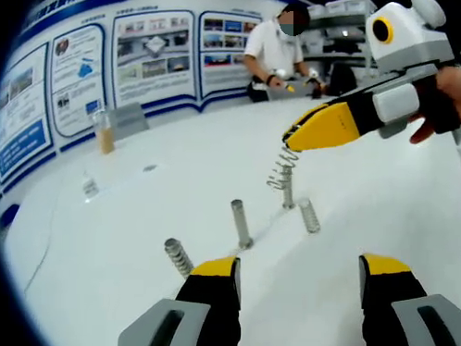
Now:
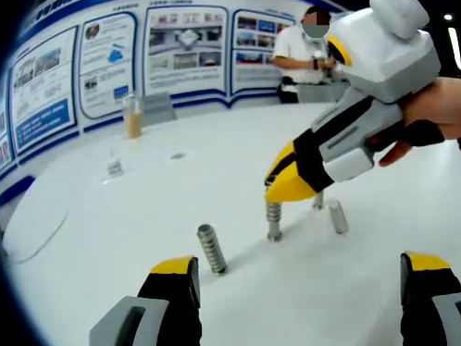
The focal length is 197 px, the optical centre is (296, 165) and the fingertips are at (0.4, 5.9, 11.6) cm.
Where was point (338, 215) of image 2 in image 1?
[309, 213]
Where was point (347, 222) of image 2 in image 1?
[318, 220]
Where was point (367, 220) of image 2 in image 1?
[341, 215]
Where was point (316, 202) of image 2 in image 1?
[285, 201]
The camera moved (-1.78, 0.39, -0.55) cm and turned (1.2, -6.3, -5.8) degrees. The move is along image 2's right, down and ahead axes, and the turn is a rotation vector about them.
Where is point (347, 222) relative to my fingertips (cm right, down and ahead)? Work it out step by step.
In image 1: (318, 220)
Lens distortion: too large to triangulate
Estimated depth: about 23.6 cm
Right of the camera: about 6.5 cm
Down from the camera: about 7.3 cm
Offset = (right, down, depth) - fingertips = (6.5, 7.3, 23.6) - (0.4, 5.9, 11.6) = (6.1, 1.4, 12.0) cm
Between the fingers? no
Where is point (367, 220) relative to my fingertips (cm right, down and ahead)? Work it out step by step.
In image 1: (341, 215)
Lens distortion: small
With the camera's turn undone = (341, 215) rotated by (-1.2, 6.3, 5.8) degrees = (359, 227)
Disparity in x = 359 - 367 = -8 px, too small to triangulate
Estimated depth: about 24.2 cm
Right of the camera: about 9.5 cm
Down from the camera: about 7.3 cm
Offset = (right, down, depth) - fingertips = (9.5, 7.3, 24.2) - (0.4, 5.9, 11.6) = (9.1, 1.4, 12.6) cm
Between the fingers? no
